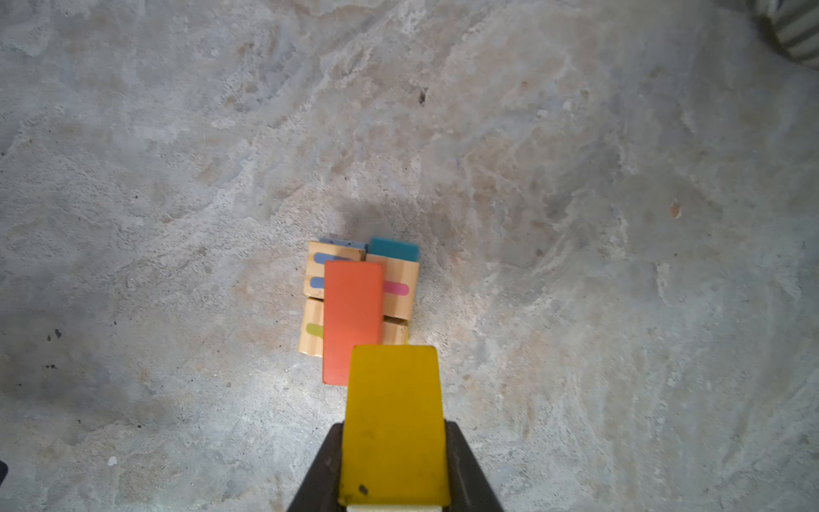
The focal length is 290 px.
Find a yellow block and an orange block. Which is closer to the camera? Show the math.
Yellow block: pixel (393, 443), depth ≈ 8.1 cm
Orange block: pixel (354, 280), depth ≈ 14.5 cm
Comparison: 8.1 < 14.5
Closer: yellow block
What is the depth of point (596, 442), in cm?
20.0
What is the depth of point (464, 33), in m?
0.187
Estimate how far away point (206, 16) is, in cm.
19.9
